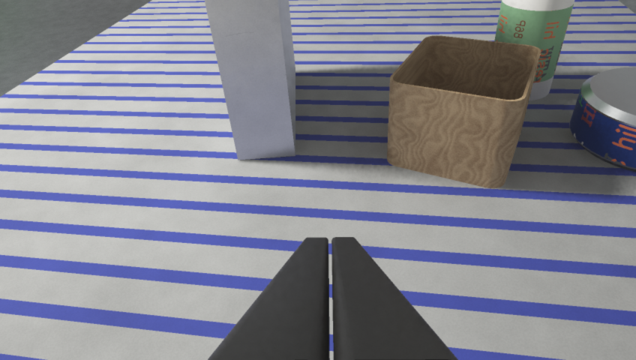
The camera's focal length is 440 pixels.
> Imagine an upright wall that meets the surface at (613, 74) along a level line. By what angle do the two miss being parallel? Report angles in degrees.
~90 deg
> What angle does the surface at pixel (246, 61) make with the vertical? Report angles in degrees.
~0 deg
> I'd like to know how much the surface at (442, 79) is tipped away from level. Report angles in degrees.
~90 deg
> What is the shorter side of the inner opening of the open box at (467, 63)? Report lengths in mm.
~71mm
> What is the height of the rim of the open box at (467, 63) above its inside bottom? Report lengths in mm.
~56mm
